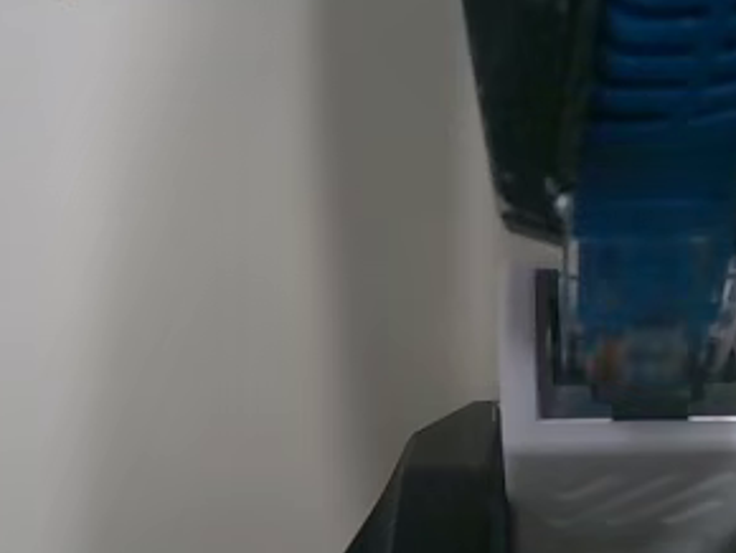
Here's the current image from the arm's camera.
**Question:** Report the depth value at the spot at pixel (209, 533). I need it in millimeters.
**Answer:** 102 millimetres

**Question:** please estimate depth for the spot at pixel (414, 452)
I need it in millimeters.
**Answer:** 79 millimetres

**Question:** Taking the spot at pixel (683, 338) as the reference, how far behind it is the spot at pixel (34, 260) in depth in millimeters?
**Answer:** 59 millimetres

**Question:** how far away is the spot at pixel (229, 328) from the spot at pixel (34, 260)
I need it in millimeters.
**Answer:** 25 millimetres

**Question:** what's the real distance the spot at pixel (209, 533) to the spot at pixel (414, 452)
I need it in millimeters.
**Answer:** 32 millimetres

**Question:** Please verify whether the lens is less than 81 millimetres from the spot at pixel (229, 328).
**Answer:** no

